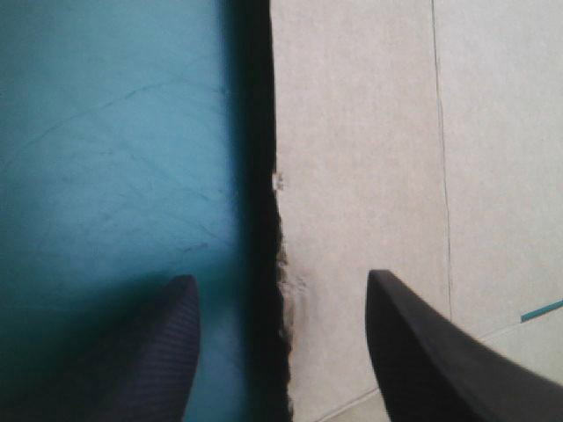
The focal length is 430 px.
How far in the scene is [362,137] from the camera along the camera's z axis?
0.557 ft

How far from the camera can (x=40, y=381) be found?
0.361 ft

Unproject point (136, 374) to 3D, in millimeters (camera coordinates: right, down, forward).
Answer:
(-24, 31, 73)

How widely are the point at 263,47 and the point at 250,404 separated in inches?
4.74

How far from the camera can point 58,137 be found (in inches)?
4.53

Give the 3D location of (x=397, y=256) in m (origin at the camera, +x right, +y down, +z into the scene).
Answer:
(0.048, 0.027, 0.177)

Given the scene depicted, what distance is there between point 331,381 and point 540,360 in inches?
6.01

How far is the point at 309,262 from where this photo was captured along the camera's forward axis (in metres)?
0.150

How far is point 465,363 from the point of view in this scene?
0.240ft

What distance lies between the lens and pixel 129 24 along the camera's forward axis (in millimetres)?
127

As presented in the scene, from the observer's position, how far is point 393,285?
0.343 feet

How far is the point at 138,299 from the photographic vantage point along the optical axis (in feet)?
0.408

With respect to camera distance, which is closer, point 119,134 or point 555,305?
point 119,134

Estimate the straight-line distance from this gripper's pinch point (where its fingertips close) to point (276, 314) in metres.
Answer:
0.030

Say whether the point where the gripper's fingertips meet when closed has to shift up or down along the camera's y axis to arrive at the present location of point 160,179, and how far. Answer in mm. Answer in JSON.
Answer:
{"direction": "up", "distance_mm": 34}

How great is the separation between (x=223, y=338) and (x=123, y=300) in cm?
3.4

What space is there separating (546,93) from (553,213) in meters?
0.069

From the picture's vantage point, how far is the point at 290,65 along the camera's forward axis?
15.2 centimetres

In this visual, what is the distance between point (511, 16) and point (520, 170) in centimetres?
8.3

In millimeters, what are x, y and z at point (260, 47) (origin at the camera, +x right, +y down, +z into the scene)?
(-6, -49, 151)

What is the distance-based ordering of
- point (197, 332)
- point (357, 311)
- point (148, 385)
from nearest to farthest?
1. point (148, 385)
2. point (197, 332)
3. point (357, 311)

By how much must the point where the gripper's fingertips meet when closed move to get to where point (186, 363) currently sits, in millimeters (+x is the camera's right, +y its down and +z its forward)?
(-23, 10, -15)

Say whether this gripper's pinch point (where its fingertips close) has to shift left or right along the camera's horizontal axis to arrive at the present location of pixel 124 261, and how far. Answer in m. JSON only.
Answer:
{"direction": "left", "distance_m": 0.045}

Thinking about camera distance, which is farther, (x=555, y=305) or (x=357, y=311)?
(x=555, y=305)

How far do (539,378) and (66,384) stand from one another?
7.4cm

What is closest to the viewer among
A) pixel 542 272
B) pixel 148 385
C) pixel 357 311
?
pixel 148 385
